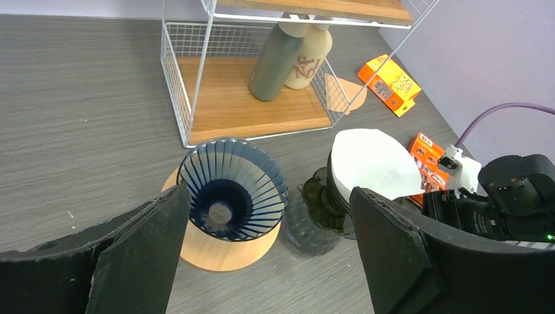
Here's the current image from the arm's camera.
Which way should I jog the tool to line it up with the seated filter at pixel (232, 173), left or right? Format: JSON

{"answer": "left"}

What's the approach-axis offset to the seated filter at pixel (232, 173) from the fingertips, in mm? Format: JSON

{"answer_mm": 88}

